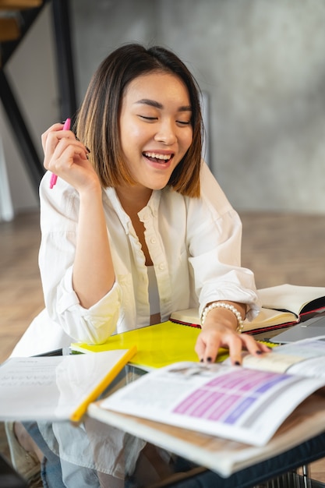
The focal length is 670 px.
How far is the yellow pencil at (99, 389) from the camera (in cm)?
87.2
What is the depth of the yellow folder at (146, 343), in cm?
110.9
